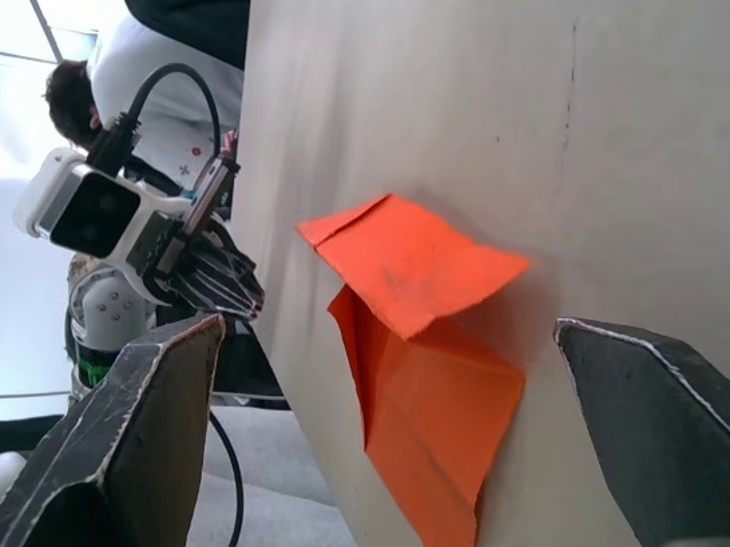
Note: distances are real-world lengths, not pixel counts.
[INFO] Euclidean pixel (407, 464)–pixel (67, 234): 8 inches
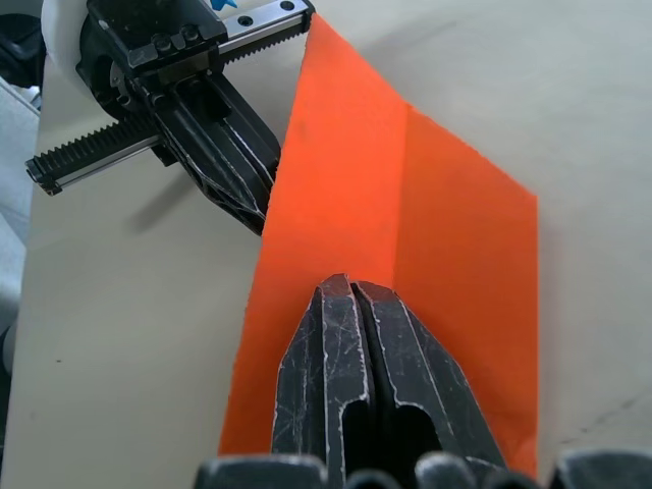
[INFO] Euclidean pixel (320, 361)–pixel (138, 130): 5 inches
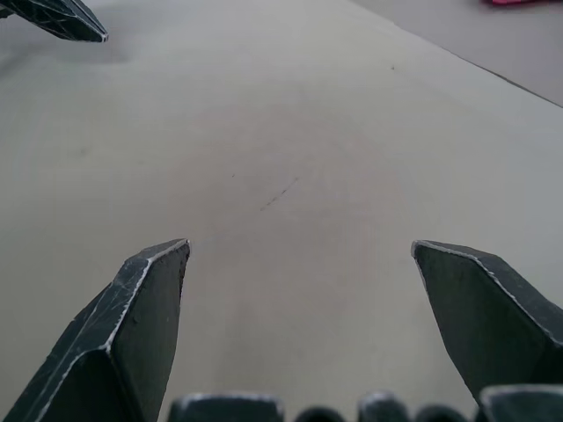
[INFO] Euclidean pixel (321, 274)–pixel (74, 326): 4 inches
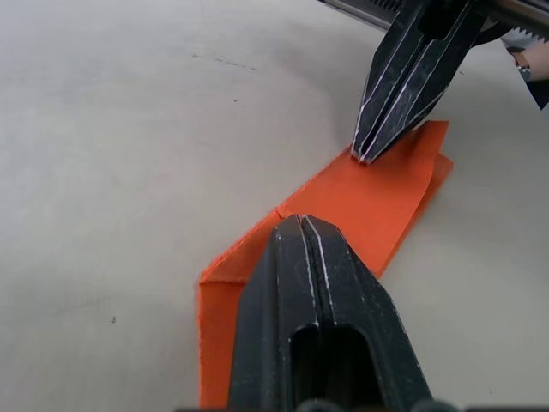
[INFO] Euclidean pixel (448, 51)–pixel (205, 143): 4 inches
